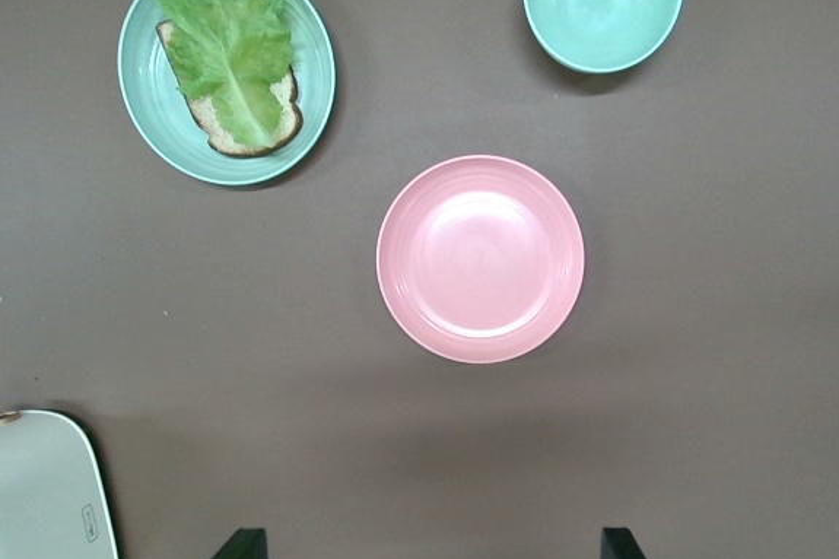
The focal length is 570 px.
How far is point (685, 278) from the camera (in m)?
0.563
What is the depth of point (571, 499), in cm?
60.1
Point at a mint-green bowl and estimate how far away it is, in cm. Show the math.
Pixel: (598, 21)
Endpoints: (528, 21), (674, 21)
Span in pixels = 674 - 528 = 146 px
True span: about 12.5 cm
Distance = focal length * true span / span in pixels = 570 * 12.5 / 146 = 48.8 cm
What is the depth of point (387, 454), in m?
0.597
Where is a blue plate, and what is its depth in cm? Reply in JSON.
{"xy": [156, 108], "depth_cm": 53.1}
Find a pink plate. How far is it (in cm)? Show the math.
Pixel: (482, 244)
Endpoints: (480, 155), (480, 362)
Span in pixels = 362 - 155 = 207 px
True span: about 19.8 cm
Distance = focal length * true span / span in pixels = 570 * 19.8 / 207 = 54.5 cm
